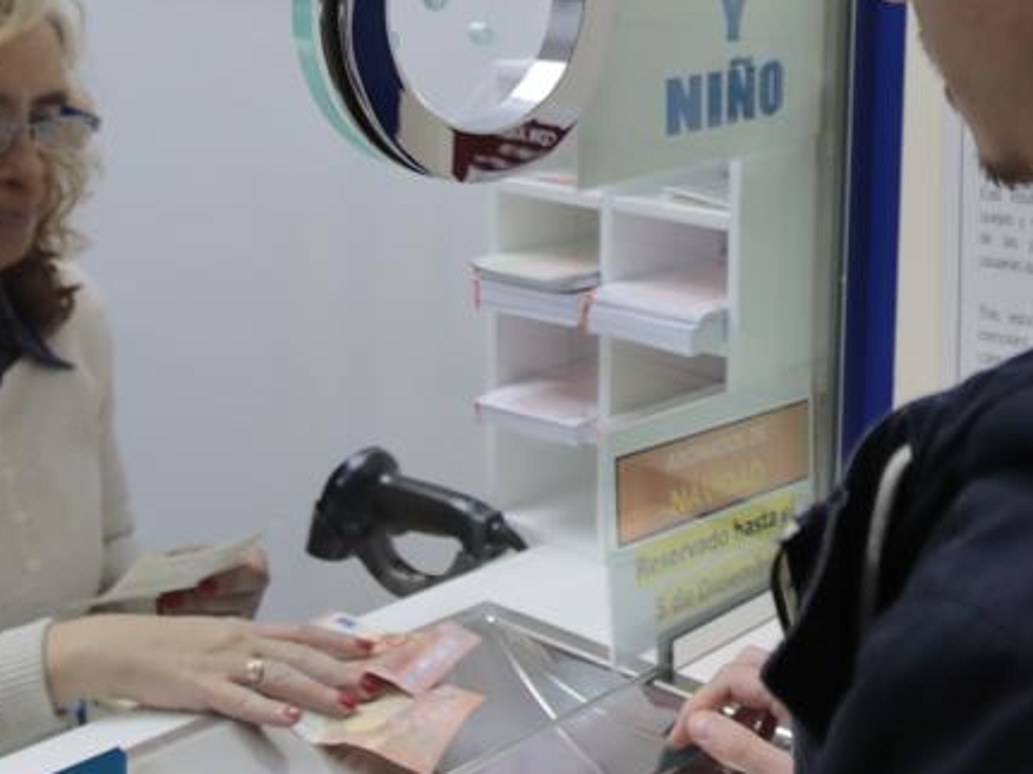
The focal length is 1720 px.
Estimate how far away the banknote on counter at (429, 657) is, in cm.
137.7
